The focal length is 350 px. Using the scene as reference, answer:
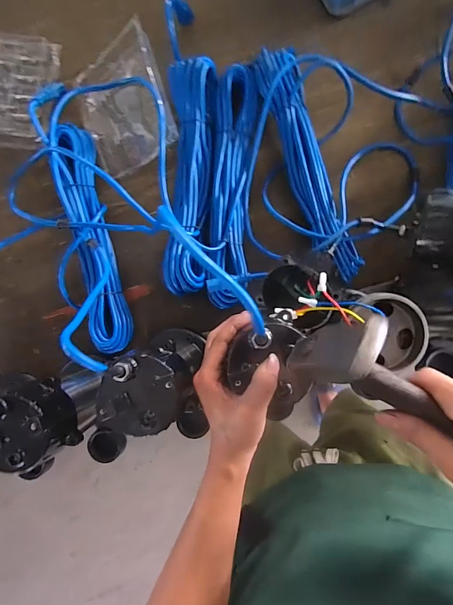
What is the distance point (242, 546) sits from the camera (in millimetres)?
395

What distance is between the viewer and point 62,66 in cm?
61.6

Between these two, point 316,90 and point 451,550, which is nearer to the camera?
point 451,550

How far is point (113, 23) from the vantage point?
2.028 feet

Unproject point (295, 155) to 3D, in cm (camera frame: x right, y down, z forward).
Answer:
(9.9, -20.7, 54.7)

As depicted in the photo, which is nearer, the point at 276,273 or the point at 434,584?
the point at 434,584

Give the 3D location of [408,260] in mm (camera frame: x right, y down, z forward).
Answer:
(261, -54, 531)

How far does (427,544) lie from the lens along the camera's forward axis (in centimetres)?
32.0

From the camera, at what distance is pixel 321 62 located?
20.25 inches

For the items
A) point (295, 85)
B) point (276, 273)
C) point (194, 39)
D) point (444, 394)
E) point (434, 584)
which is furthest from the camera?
point (194, 39)

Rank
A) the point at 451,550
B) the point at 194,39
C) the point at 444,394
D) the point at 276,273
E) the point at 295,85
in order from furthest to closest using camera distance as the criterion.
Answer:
1. the point at 194,39
2. the point at 295,85
3. the point at 276,273
4. the point at 451,550
5. the point at 444,394

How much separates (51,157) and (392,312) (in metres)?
0.523

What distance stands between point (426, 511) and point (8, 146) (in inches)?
31.54

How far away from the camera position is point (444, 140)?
0.566 metres

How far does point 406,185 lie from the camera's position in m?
0.574

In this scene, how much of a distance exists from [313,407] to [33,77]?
3.907 ft

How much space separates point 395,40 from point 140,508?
190.3cm

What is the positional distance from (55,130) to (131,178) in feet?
0.413

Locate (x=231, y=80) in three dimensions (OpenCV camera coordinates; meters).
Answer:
(0.005, -0.316, 0.555)

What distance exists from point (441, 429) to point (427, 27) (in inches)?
24.44

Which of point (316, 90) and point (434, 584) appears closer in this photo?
point (434, 584)

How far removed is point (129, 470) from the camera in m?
1.630

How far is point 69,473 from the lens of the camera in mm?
1503
